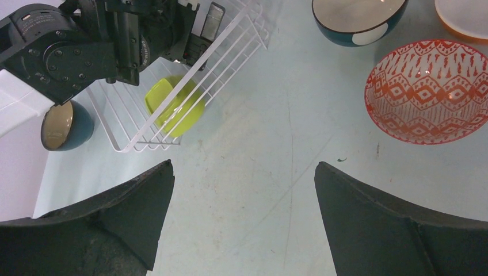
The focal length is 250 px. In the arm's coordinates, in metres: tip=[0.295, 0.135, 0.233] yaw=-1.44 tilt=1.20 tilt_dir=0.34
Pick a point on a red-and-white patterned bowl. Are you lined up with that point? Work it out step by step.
Red-and-white patterned bowl: pixel (426, 90)
Going straight down, the gripper lands at: (317, 186)
Gap right in the picture: about 0.137 m
Gap up in the picture: about 0.108 m
Picture right, in the arm's axes = (cos(yaw), sin(yaw)) = (cos(-1.44), sin(-1.44)) = (0.130, -0.991)
Picture up, in the arm's axes = (-sin(yaw), cos(yaw)) = (0.991, 0.130)
Move = gap right * picture right + gap up * picture up = 0.137 * (0.130, -0.991) + 0.108 * (0.991, 0.130) = (0.125, -0.122) m
New position = tip + move = (0.295, 0.135) + (0.125, -0.122) = (0.420, 0.013) m
Length of the move = sqrt(0.125^2 + (-0.122)^2) = 0.175 m
Lined up (within 0.02 m)? 0.175 >= 0.02, so no
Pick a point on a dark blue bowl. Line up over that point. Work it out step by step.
Dark blue bowl: pixel (356, 34)
Going straight down, the gripper lands at: (317, 186)
Gap right in the picture: about 0.071 m
Gap up in the picture: about 0.176 m
Picture right, in the arm's axes = (cos(yaw), sin(yaw)) = (cos(-1.44), sin(-1.44)) = (0.130, -0.991)
Picture up, in the arm's axes = (-sin(yaw), cos(yaw)) = (0.991, 0.130)
Move = gap right * picture right + gap up * picture up = 0.071 * (0.130, -0.991) + 0.176 * (0.991, 0.130) = (0.184, -0.047) m
New position = tip + move = (0.295, 0.135) + (0.184, -0.047) = (0.479, 0.088) m
Length of the move = sqrt(0.184^2 + (-0.047)^2) = 0.190 m
Already lined up (within 0.02 m)? 0.190 >= 0.02, so no
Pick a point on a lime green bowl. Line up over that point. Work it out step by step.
Lime green bowl: pixel (161, 89)
Going straight down, the gripper lands at: (317, 186)
Gap right in the picture: about -0.232 m
Gap up in the picture: about 0.163 m
Picture right, in the arm's axes = (cos(yaw), sin(yaw)) = (cos(-1.44), sin(-1.44)) = (0.130, -0.991)
Picture up, in the arm's axes = (-sin(yaw), cos(yaw)) = (0.991, 0.130)
Move = gap right * picture right + gap up * picture up = -0.232 * (0.130, -0.991) + 0.163 * (0.991, 0.130) = (0.131, 0.251) m
New position = tip + move = (0.295, 0.135) + (0.131, 0.251) = (0.426, 0.386) m
Length of the move = sqrt(0.131^2 + 0.251^2) = 0.283 m
Already lined up (within 0.02 m)? 0.283 >= 0.02, so no
